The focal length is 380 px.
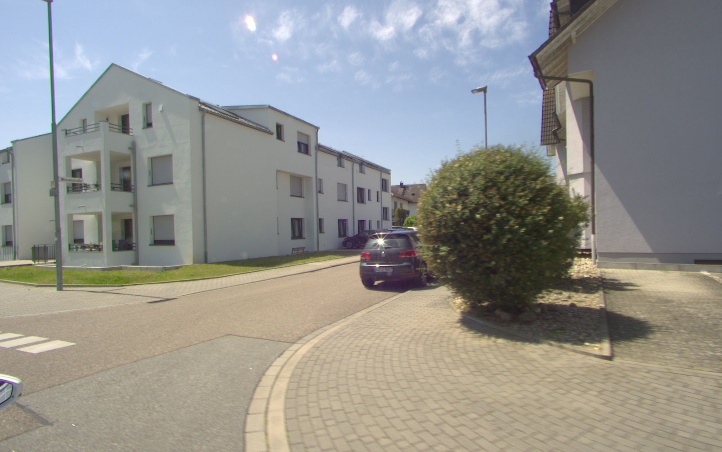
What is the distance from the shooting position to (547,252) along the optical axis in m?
5.05

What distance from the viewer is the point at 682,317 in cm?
592

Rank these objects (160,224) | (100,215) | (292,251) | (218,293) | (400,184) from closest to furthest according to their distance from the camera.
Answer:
(218,293) → (160,224) → (100,215) → (292,251) → (400,184)

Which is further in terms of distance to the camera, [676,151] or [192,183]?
[192,183]

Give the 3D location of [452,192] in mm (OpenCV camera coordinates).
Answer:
(1278, -446, 5360)

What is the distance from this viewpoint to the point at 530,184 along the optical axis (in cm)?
537

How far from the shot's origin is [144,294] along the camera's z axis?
9.98 meters

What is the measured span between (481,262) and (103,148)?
20.0 meters

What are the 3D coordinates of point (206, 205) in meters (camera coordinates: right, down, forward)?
(-7.57, -0.96, 18.84)

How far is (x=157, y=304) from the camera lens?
8.54 meters

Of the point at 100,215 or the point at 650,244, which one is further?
the point at 100,215

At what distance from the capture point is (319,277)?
13164 mm

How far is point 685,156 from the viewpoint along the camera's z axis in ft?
36.6

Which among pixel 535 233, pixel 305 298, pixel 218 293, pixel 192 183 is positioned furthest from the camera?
pixel 192 183

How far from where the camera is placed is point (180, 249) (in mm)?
18635

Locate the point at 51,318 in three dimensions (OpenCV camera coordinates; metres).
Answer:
(-5.85, 1.68, 7.28)

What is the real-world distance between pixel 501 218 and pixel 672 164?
9.82 meters

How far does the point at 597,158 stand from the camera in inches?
484

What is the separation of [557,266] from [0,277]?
733 inches

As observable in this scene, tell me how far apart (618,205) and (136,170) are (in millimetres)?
21268

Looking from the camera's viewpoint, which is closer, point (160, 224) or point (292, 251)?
point (160, 224)

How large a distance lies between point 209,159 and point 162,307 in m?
12.7

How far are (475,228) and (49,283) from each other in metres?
13.2
